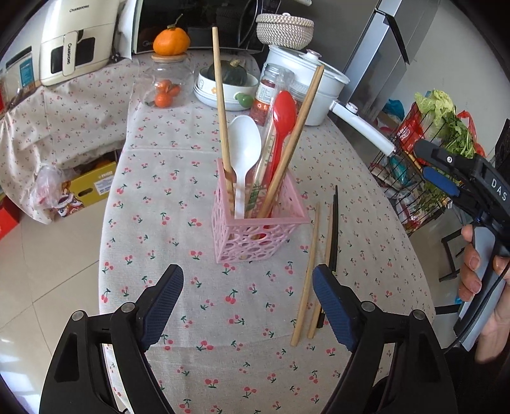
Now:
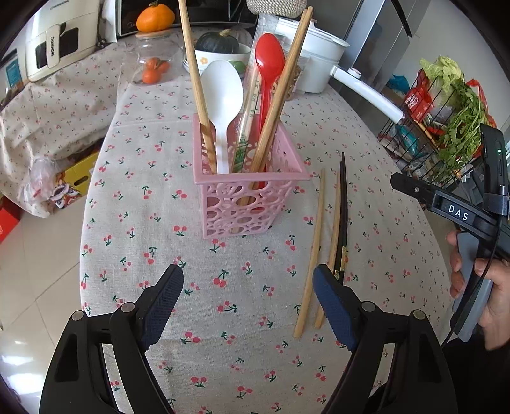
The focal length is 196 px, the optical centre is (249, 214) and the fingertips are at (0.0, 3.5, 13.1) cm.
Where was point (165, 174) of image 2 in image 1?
[181, 202]
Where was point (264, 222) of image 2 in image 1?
[268, 251]
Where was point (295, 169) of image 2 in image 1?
[299, 214]
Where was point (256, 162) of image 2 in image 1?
[266, 203]
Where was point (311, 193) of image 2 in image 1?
[307, 226]
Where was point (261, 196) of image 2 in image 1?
[271, 233]
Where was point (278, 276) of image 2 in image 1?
[278, 295]
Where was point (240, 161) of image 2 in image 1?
[253, 202]
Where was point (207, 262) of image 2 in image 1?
[220, 283]
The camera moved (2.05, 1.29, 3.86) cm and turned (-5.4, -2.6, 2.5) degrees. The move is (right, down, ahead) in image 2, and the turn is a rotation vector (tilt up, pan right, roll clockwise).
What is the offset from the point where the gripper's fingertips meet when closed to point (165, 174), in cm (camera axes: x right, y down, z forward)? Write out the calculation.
In image 1: (181, 202)
Lens distortion: too large to triangulate
Depth ~ 22.5 cm
Right of the camera ~ -10.4 cm
Down from the camera ~ -5.1 cm
Offset = (right, down, depth) - fingertips = (-10.4, -5.1, 22.5) - (0.0, 3.5, 13.1) = (-10.4, -8.6, 9.4) cm
If I closed now, would that point be between the fingertips? no
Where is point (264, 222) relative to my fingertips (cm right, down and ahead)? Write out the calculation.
In image 1: (268, 251)
Lens distortion: too large to triangulate
Depth ~ 18.9 cm
Right of the camera = (x - centre x) * depth / focal length = (264 - 249) * 18.9 / 196 = 1.4 cm
Down from the camera = (y - centre y) * depth / focal length = (222 - 214) * 18.9 / 196 = 0.8 cm
Offset = (right, down, depth) - fingertips = (1.4, 0.8, 18.9) - (0.0, 3.5, 13.1) = (1.4, -2.7, 5.8) cm
If I closed now, would that point be between the fingertips? no
